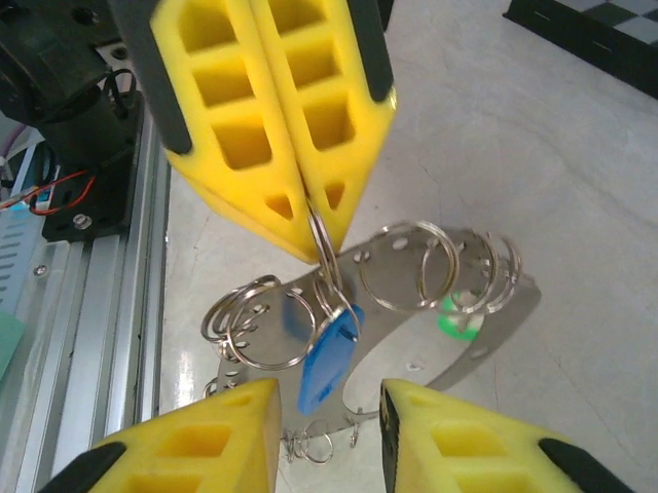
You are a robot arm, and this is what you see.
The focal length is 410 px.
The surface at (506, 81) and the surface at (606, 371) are 12.3 inches apart.
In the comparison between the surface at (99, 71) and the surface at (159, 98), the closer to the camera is the surface at (159, 98).
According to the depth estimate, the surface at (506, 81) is 16.9 inches from the camera.
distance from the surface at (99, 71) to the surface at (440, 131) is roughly 11.7 inches
